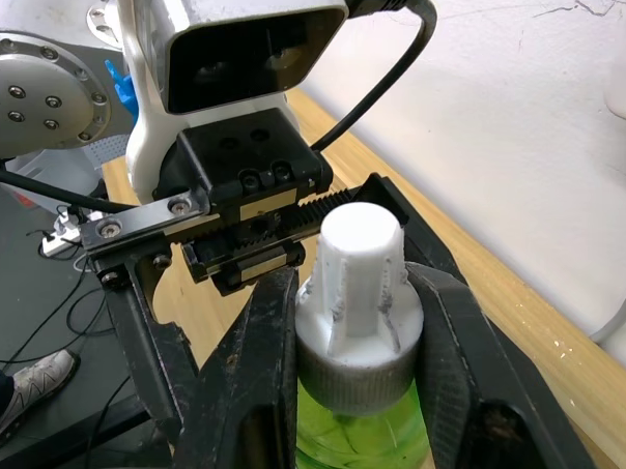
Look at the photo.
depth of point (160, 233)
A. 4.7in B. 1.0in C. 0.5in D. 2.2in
A. 4.7in
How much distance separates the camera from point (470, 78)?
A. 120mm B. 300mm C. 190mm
B. 300mm
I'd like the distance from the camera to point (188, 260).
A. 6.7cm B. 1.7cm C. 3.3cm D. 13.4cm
D. 13.4cm
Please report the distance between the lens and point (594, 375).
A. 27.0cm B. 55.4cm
A. 27.0cm
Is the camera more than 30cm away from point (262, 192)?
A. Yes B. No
B. No
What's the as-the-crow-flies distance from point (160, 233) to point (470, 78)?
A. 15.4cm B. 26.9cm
B. 26.9cm
